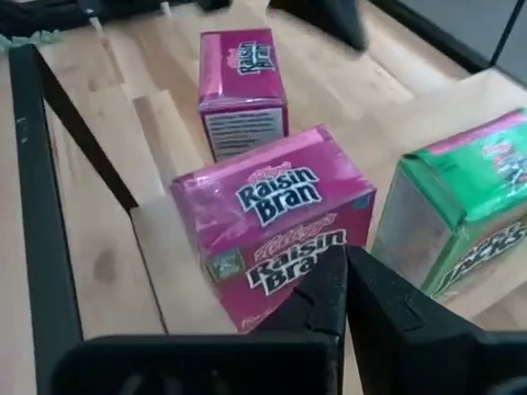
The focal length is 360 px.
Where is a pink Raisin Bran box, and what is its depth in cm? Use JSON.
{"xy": [243, 108], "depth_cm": 16.5}
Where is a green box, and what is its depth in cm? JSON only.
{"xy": [477, 184], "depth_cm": 13.9}
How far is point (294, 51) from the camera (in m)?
0.51
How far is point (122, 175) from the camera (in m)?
0.36
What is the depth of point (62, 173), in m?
0.37
